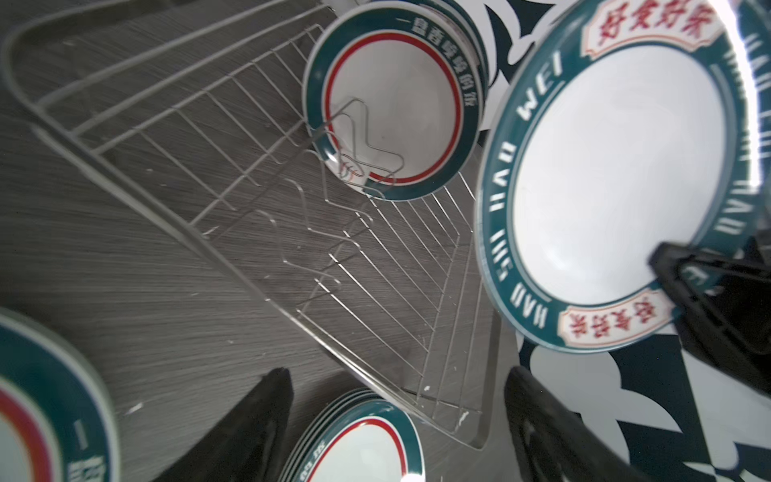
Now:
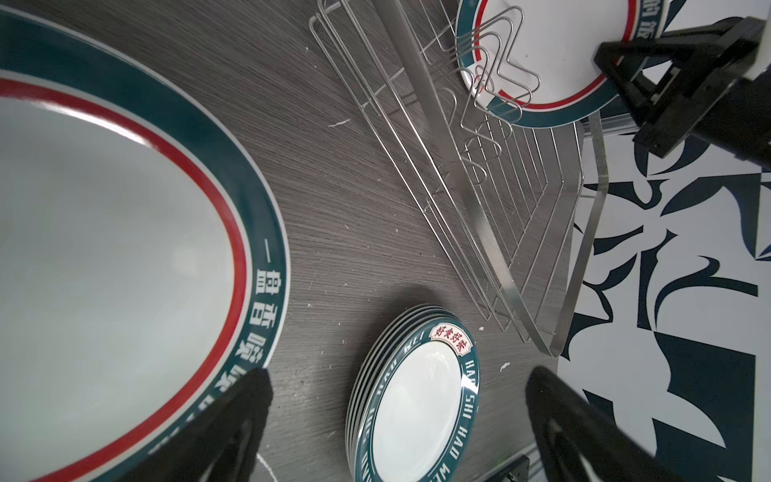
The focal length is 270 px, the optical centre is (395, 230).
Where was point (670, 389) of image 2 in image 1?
[623, 386]
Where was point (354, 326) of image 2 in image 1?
hidden
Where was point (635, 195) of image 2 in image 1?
hidden
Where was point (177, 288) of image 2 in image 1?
out of view
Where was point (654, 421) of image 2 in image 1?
[619, 422]
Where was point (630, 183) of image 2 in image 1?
hidden
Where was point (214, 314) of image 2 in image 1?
out of view
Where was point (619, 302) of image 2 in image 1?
hidden
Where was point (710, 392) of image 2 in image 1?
[654, 379]
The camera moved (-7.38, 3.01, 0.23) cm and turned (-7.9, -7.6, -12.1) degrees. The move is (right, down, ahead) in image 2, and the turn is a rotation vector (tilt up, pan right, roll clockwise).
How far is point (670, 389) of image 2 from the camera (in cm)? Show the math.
In image 1: (623, 386)
Lens distortion: small, but non-square pixels can throw off triangulation
Depth by eye ≈ 55.5 cm
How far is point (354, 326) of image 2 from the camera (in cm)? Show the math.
In image 1: hidden, so can't triangulate
Depth by eye ≈ 25.8 cm
